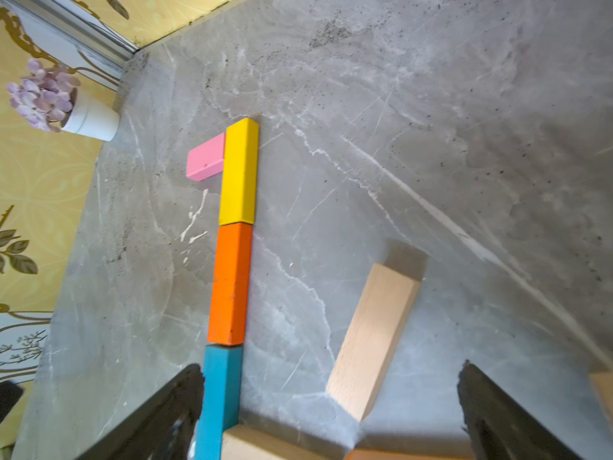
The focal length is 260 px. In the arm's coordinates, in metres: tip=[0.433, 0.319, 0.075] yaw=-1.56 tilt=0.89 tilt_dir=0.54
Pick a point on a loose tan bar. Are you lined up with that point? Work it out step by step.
Loose tan bar: at (372, 343)
Where the gripper would land, going straight down: (377, 357)
Offset right in the image ≈ -0.003 m
Offset up in the image ≈ 0.006 m
Image right, in the arm's axes = (cos(yaw), sin(yaw)) = (cos(-1.56), sin(-1.56)) = (0.011, -1.000)
Image up, in the arm's axes = (-sin(yaw), cos(yaw)) = (1.000, 0.011)
Move = offset right · image right + offset up · image up = -0.003 · (0.011, -1.000) + 0.006 · (1.000, 0.011) = (0.006, 0.003) m
New position = tip + move = (0.433, 0.319) + (0.006, 0.003) = (0.439, 0.322) m
Distance to move = √(0.006² + 0.003²) = 0.007 m
Lined up (within 0.02 m)? 0.007 < 0.02, so yes
